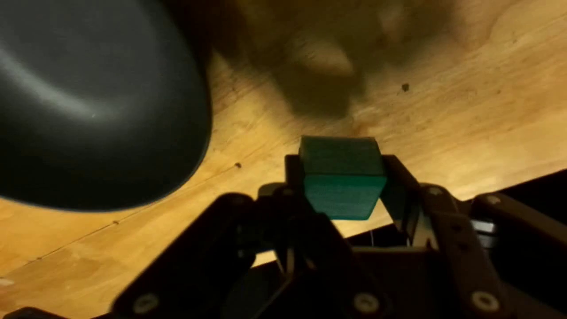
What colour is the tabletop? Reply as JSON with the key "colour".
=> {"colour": "light brown"}
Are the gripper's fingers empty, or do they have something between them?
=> The gripper's fingers have something between them.
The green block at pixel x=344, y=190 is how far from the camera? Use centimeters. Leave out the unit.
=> 15.3
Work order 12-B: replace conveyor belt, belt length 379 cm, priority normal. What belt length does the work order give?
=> The work order gives a belt length of 379 cm.
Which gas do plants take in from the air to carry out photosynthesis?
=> Plants take in carbon dioxide for photosynthesis.
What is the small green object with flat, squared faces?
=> A block
